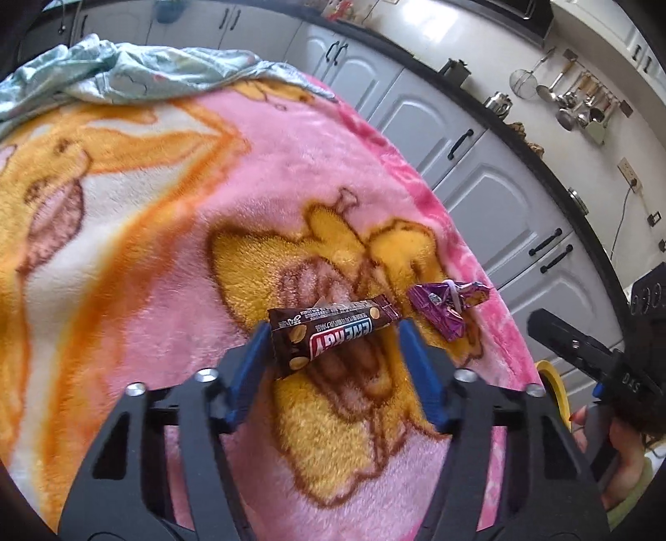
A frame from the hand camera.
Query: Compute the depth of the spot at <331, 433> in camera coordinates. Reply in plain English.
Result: The spot at <331, 433> appears at a camera distance of 10.4 cm.
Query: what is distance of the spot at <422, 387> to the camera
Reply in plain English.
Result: Relative to the camera, the spot at <422, 387> sits at a depth of 8.4 cm.
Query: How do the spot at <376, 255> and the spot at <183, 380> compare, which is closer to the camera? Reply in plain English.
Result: Comparing how far the spot at <376, 255> and the spot at <183, 380> are from the camera, the nearer is the spot at <183, 380>.
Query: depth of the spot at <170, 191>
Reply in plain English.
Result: The spot at <170, 191> has a depth from the camera of 13.4 cm.
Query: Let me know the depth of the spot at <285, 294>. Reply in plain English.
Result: The camera is separated from the spot at <285, 294> by 13.7 cm.
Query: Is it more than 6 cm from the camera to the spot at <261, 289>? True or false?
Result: true
